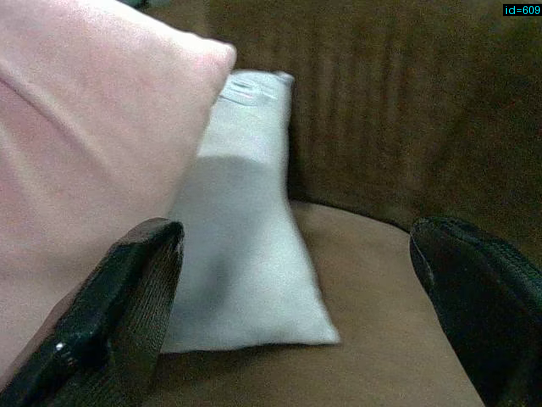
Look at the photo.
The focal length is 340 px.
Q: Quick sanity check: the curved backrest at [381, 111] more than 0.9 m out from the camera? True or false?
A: false
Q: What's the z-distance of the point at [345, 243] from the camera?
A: approximately 0.558 m
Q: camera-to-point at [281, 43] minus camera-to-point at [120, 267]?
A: approximately 0.506 m
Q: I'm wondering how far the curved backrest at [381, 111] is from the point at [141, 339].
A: approximately 0.530 m
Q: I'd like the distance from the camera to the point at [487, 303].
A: approximately 0.071 m
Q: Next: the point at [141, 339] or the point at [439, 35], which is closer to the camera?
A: the point at [141, 339]
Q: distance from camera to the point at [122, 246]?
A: approximately 0.076 m
